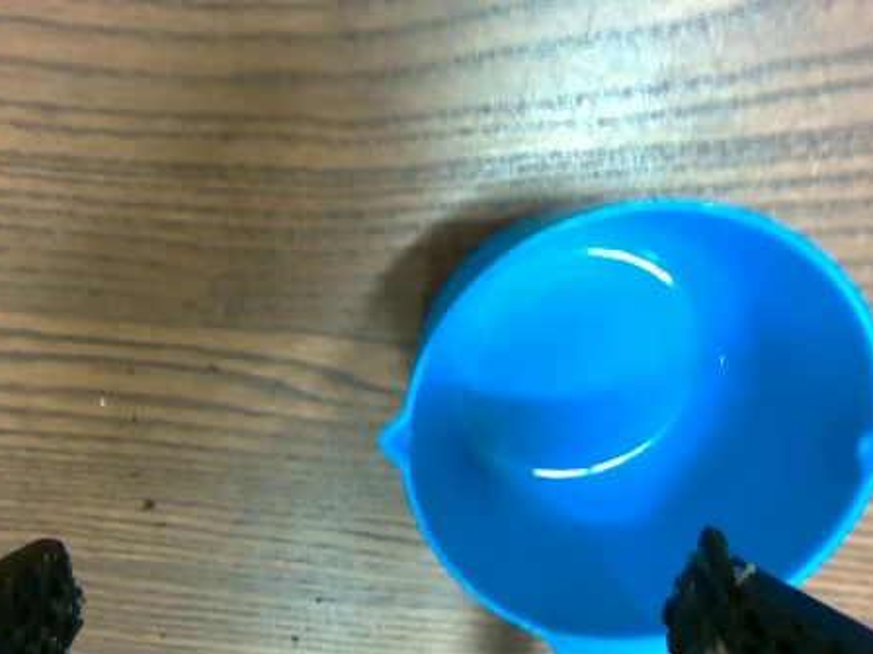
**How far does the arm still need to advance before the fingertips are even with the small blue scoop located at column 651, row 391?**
~6.8 centimetres

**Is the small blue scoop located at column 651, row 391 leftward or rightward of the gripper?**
right

